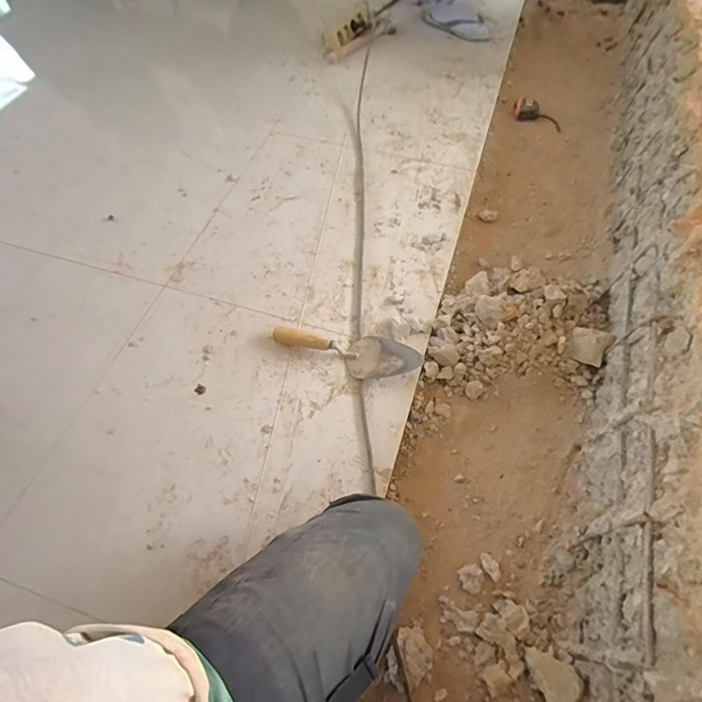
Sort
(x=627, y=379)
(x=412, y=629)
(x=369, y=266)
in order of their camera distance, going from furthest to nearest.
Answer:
(x=369, y=266) > (x=627, y=379) > (x=412, y=629)

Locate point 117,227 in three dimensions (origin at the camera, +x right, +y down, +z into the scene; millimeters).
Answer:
(-585, -309, 1102)

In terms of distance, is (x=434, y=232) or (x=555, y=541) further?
(x=434, y=232)

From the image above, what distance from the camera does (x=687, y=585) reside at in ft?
1.654

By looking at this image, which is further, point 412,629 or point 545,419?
point 545,419

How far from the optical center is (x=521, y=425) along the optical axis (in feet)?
2.764

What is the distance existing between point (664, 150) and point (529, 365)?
57.0cm

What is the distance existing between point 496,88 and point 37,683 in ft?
5.293

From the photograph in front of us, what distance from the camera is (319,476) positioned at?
0.776 m

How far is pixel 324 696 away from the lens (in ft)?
1.456

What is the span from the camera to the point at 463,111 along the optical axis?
4.243ft

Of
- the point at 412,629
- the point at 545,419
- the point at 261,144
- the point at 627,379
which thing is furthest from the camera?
the point at 261,144

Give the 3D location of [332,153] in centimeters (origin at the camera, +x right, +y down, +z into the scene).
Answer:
(-5.0, -53.9, 120.2)

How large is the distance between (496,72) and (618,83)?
381 mm

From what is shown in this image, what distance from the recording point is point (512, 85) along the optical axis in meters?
1.373

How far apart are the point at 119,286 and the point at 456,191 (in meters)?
0.858

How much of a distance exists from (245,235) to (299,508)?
0.655 m

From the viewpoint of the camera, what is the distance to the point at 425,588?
712 mm

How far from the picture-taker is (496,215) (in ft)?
3.638

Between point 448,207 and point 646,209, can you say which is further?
point 448,207

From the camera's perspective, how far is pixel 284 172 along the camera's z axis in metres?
1.168

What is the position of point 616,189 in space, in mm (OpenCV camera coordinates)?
(668, -408, 1109)

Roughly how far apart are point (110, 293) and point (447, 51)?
1.284m
